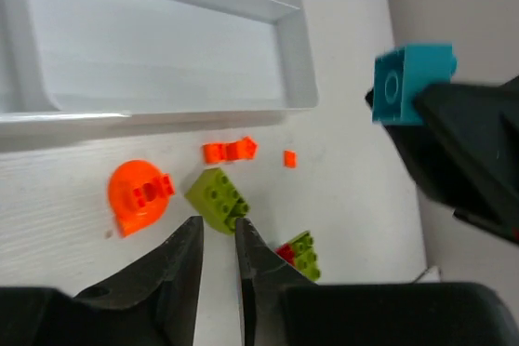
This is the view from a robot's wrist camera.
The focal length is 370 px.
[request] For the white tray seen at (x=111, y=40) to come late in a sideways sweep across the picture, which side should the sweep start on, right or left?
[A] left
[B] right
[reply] [B] right
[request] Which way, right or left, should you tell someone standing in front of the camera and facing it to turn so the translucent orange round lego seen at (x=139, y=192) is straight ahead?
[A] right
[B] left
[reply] [A] right
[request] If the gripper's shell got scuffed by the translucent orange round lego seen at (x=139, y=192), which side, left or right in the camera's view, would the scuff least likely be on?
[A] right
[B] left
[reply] [A] right
